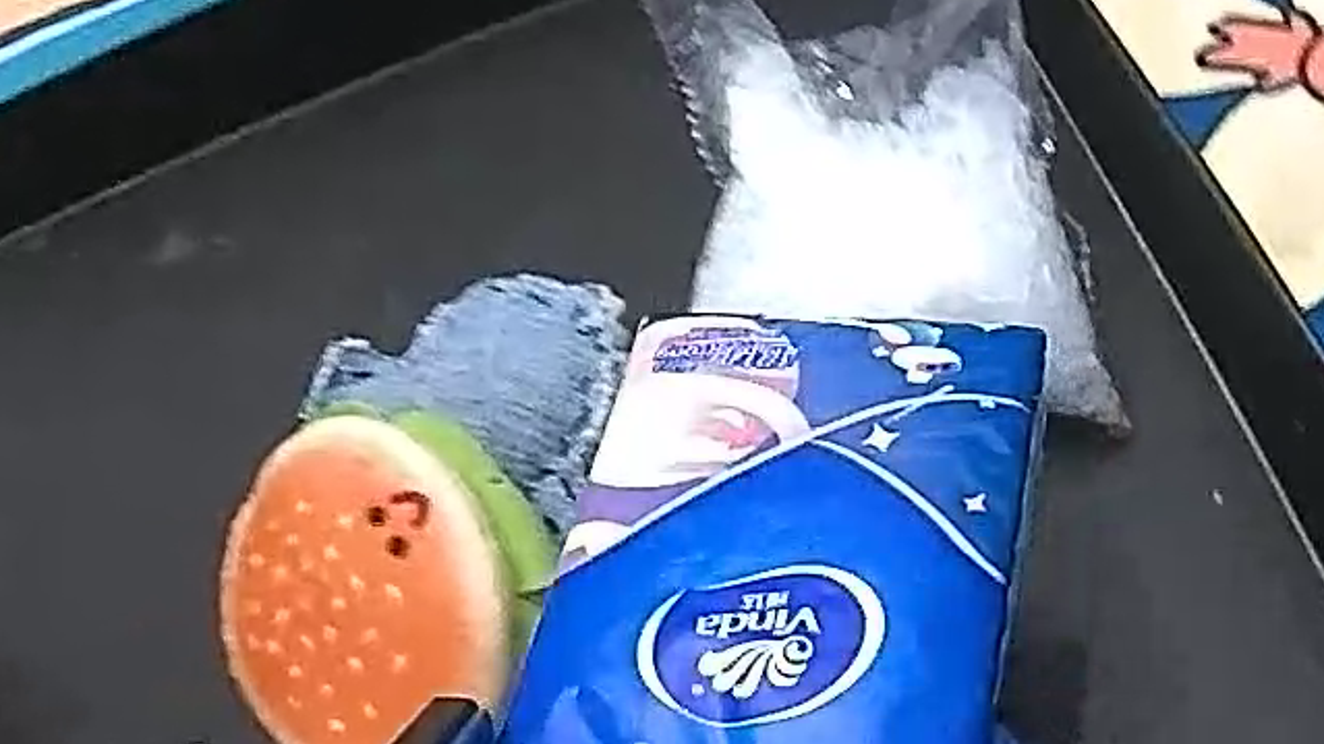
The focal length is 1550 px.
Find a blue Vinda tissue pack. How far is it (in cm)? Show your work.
Pixel: (767, 655)
Endpoints: (560, 568), (1006, 628)
Size in the image = sqrt((1006 - 560)^2 + (628 - 568)^2) = 450 px
Physical size: about 4.2 cm
Distance from the camera = focal length * physical size / size in the image = 1550 * 4.2 / 450 = 14.5 cm
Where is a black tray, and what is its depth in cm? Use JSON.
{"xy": [30, 355], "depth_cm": 32.3}
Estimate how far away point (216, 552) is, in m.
0.265
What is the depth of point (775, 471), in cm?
15.0
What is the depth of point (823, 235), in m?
0.227
